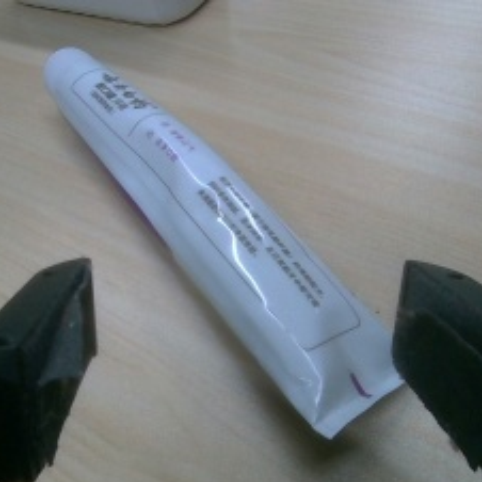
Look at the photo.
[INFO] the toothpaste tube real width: 3.1 centimeters
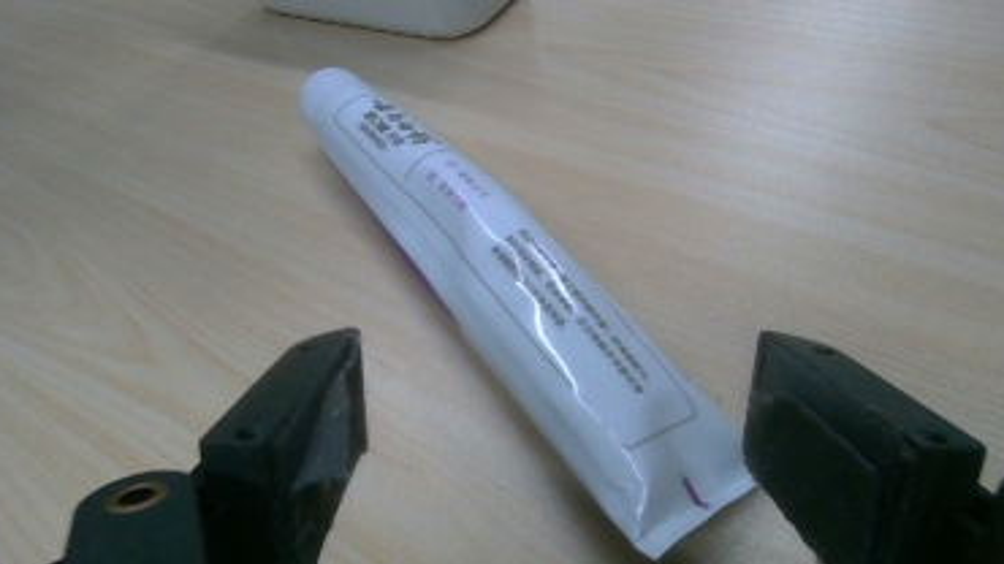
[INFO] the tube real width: 3.1 centimeters
